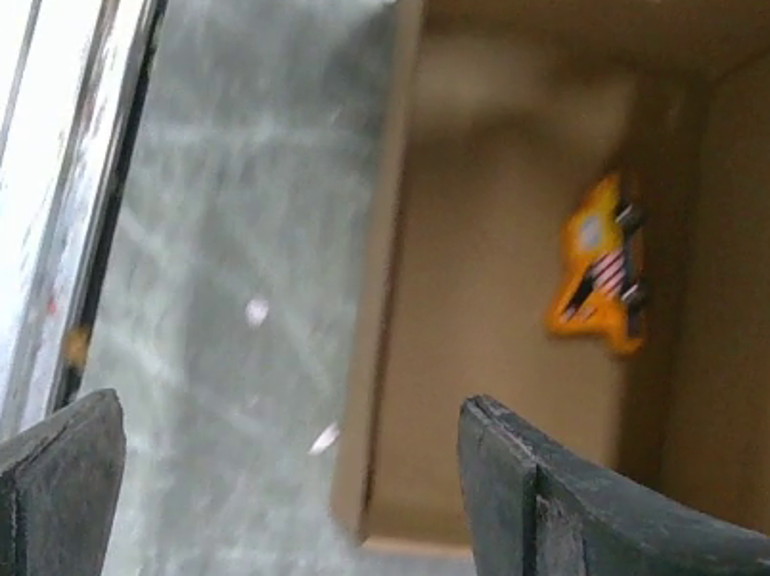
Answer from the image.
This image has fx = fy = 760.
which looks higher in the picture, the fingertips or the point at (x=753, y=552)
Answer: The fingertips
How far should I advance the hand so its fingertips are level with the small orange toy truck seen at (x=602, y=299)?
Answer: Roughly 16.7 centimetres
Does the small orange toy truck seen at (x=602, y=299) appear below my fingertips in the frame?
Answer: No
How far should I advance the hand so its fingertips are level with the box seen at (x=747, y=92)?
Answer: Roughly 23.6 centimetres
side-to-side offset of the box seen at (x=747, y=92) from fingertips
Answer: 21.1 centimetres right
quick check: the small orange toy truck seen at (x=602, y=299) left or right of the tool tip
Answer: Right
